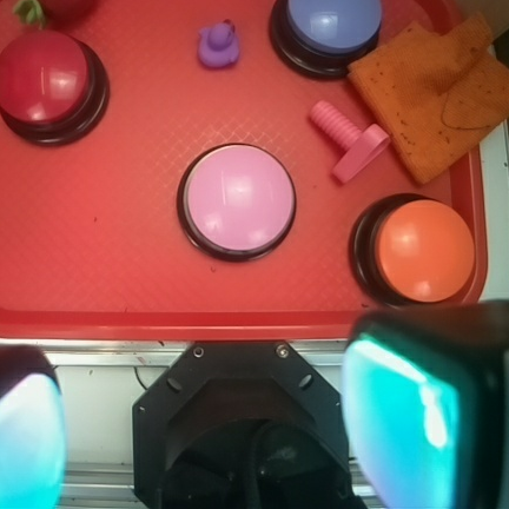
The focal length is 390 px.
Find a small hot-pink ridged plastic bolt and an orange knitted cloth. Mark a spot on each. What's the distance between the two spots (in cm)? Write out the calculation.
Small hot-pink ridged plastic bolt: at (362, 146), depth ~ 28.5 cm
Orange knitted cloth: at (435, 90), depth ~ 29.4 cm
Offset in the image plane ~ 8.0 cm
Depth offset = 29.4 - 28.5 = 0.9 cm
Total distance = sqrt(offset in the image plane**2 + depth offset**2) = sqrt(8.0**2 + 0.9**2) = 8.1 cm
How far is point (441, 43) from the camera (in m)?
0.293
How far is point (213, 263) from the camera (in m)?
0.310
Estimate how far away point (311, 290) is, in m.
0.310
